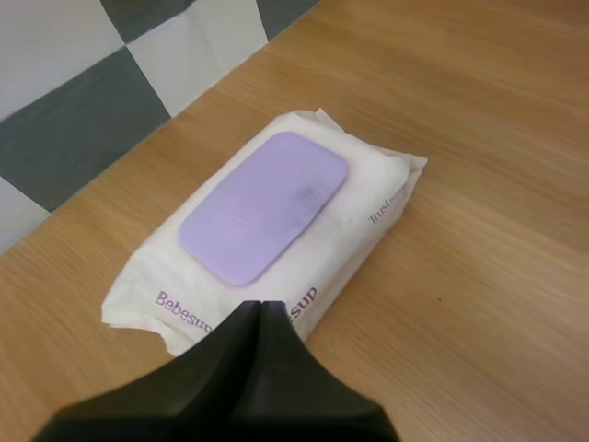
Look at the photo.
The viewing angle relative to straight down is 31 degrees.
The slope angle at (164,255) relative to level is 22 degrees.
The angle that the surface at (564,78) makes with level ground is 0 degrees.
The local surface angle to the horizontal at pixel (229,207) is 5 degrees.
